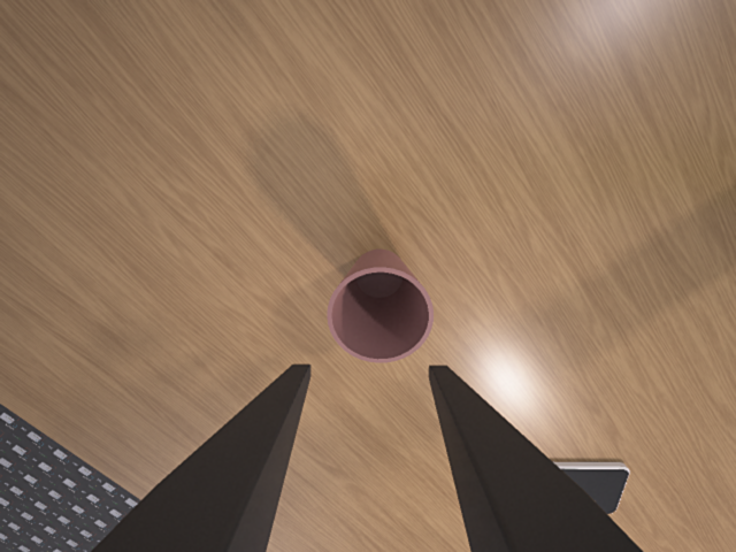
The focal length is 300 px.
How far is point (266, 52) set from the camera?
0.699 ft

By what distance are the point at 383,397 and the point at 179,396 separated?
216 millimetres

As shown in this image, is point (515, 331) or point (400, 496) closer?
point (515, 331)

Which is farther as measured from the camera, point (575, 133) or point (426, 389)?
point (426, 389)

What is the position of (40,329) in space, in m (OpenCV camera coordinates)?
(-0.322, 0.053, 0.296)

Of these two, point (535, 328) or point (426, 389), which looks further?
point (426, 389)

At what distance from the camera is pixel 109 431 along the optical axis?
13.34 inches

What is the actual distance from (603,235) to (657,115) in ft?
0.294

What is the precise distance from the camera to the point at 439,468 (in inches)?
13.48

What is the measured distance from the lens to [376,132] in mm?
228

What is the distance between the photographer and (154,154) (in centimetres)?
23.8

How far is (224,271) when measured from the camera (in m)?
0.270

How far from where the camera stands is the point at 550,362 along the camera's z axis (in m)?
0.291

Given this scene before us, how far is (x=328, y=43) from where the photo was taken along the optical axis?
0.210 m

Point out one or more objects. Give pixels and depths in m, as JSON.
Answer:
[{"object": "cup", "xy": [380, 309], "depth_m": 0.252}]

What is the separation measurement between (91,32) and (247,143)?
4.91 inches

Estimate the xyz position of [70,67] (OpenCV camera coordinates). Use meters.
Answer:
(-0.217, -0.153, 0.220)

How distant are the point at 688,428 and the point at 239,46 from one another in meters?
0.541
